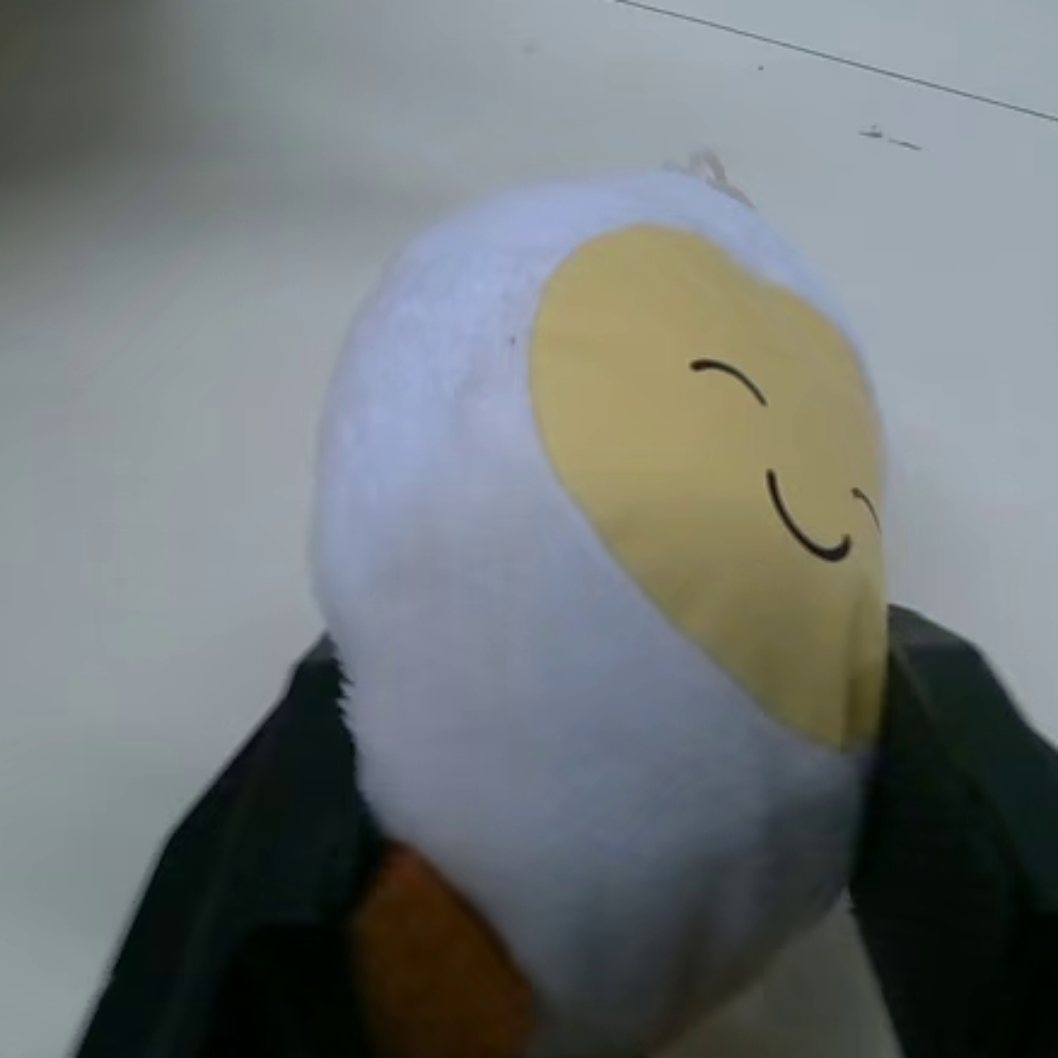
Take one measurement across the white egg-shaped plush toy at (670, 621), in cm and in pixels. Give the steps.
Physical size: about 4.5 cm
Endpoints: (330, 628), (883, 618)
Size in the image = sqrt((883 - 330)^2 + (628 - 618)^2) = 553 px
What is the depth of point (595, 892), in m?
0.064
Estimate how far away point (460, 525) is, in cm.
6.6
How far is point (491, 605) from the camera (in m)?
0.064
